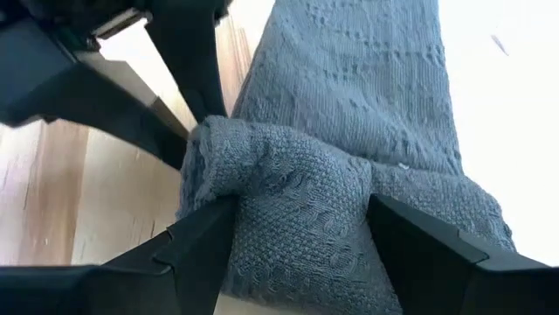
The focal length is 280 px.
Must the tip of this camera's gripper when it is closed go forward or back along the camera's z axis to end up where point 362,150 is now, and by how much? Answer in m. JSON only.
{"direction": "forward", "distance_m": 0.025}

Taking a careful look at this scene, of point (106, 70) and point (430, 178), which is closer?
point (106, 70)

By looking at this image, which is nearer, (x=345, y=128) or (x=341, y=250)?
(x=341, y=250)

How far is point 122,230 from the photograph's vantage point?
0.119 m

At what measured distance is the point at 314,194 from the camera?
0.103 meters

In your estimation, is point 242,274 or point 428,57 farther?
point 428,57

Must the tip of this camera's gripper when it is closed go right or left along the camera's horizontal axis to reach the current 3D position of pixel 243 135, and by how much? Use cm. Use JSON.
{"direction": "left", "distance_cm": 2.3}

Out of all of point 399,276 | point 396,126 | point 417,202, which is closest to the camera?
point 399,276

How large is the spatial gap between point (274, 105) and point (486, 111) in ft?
0.411

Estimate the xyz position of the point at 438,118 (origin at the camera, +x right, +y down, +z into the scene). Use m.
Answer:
(0.086, -0.022, 0.152)

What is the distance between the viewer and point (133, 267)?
55 mm

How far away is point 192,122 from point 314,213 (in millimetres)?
86

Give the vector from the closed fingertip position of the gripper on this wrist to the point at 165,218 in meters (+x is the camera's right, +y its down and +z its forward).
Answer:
(-0.060, 0.007, 0.013)

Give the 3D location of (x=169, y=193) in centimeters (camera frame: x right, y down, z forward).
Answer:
(-5.0, 1.6, 12.8)

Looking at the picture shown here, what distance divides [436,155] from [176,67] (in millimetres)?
123

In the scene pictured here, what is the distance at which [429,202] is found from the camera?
0.364ft

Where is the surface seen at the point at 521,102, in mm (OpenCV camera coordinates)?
(145, -33, 167)

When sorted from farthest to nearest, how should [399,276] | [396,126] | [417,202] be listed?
[396,126], [417,202], [399,276]

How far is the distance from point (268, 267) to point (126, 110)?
2.79 inches

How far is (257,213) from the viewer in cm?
10.2

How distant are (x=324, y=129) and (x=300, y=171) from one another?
38 mm

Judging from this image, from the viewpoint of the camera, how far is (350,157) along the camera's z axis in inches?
4.61

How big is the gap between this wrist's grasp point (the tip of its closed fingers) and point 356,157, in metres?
0.032

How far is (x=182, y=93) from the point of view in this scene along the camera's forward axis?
0.330 feet

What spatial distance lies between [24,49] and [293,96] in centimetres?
10.0

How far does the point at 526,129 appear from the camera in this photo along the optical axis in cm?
15.6

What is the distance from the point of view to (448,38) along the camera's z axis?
194mm
